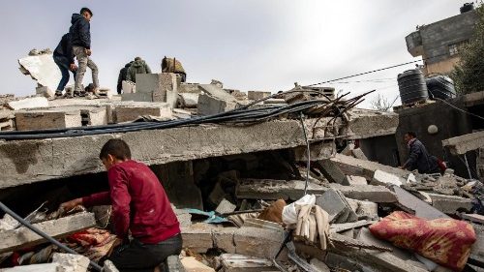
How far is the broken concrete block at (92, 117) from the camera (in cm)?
465.2
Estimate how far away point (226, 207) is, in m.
4.941
